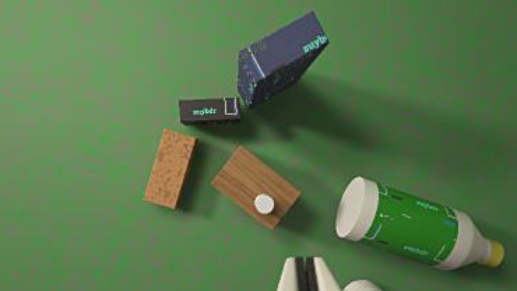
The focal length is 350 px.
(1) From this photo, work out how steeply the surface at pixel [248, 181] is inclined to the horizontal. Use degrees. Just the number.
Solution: 0
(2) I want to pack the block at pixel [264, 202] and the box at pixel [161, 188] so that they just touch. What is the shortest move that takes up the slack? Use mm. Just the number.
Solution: 29
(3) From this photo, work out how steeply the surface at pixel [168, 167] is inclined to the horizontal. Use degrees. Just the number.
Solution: 0
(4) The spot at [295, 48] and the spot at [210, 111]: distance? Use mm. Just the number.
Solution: 130
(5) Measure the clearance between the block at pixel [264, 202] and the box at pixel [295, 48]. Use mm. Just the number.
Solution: 42
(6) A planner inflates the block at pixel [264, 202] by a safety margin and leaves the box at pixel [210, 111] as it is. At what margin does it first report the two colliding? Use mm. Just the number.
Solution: 27
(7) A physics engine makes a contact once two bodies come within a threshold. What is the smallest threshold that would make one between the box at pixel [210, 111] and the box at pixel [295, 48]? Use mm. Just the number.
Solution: 5
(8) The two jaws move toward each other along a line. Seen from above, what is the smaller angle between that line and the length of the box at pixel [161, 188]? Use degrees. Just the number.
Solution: 72
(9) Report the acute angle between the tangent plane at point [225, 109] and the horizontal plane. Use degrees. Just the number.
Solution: 0
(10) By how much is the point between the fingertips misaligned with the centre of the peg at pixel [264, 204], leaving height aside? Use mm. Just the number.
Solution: 14
